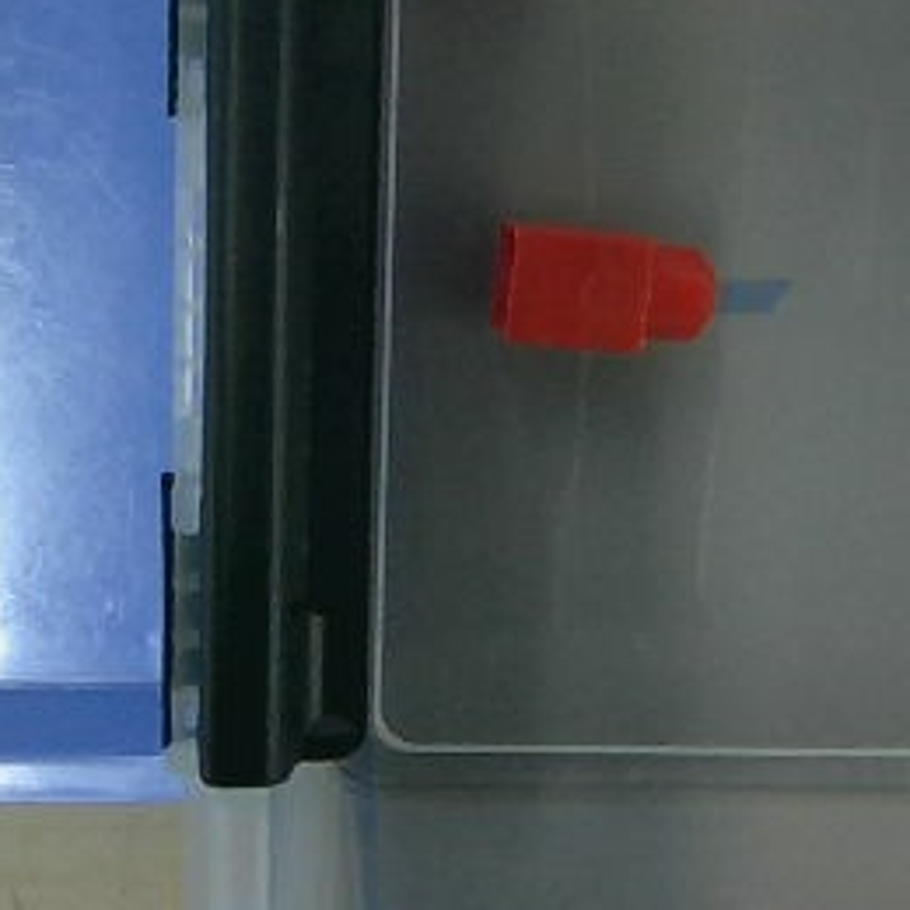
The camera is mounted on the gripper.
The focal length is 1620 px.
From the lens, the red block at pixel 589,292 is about 43.3 cm away.
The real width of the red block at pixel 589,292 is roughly 3.2 cm.
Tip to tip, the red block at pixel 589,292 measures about 6.1 cm.
